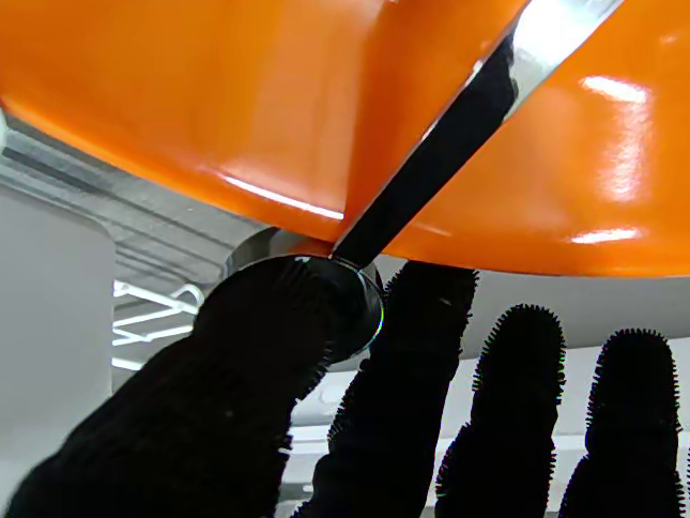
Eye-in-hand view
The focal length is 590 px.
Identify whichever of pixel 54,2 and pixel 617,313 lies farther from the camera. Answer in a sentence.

Of pixel 54,2 and pixel 617,313, the camera is farther from pixel 617,313.

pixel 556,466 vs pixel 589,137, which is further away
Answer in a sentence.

In terms of distance to the camera, between pixel 556,466 and pixel 589,137 the larger belongs to pixel 556,466.

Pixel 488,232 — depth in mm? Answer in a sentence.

The estimated depth of pixel 488,232 from the camera is 106mm.

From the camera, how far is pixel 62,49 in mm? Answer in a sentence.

Along the camera's viewing axis, pixel 62,49 is 78mm out.

